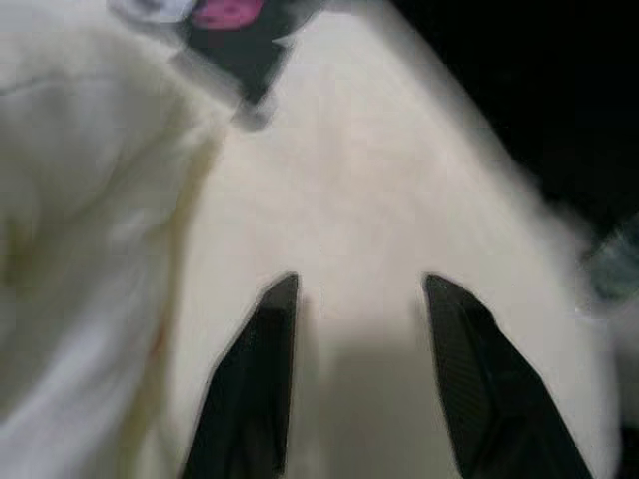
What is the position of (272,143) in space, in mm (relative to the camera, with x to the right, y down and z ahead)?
(-22, -40, 181)

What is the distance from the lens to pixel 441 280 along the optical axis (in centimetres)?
10.4

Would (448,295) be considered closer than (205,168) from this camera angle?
Yes

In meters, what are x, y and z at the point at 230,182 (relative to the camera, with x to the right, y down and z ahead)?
(-0.037, -0.021, 0.166)

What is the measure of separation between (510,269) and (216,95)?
6.10 inches

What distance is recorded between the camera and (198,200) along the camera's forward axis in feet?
0.523

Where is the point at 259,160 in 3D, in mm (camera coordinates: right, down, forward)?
(-27, -31, 174)

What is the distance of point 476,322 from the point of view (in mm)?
83

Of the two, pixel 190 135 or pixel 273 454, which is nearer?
pixel 273 454

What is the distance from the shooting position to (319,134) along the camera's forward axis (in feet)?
0.614

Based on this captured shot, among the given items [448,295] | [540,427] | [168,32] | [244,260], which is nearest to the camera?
[540,427]

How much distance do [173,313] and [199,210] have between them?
4.5 cm

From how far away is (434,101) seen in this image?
0.212 m

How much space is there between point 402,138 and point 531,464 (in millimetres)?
153

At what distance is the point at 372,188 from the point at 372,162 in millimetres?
15

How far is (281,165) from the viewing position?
6.87 inches

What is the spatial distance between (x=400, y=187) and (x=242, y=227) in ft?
0.233

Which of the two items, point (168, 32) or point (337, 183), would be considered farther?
point (168, 32)

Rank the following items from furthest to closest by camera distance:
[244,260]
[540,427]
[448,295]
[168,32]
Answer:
[168,32] → [244,260] → [448,295] → [540,427]

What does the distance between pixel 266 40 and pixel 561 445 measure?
22.1 centimetres

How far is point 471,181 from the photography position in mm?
187

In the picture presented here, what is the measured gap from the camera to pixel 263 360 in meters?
0.076

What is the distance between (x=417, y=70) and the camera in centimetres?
22.6
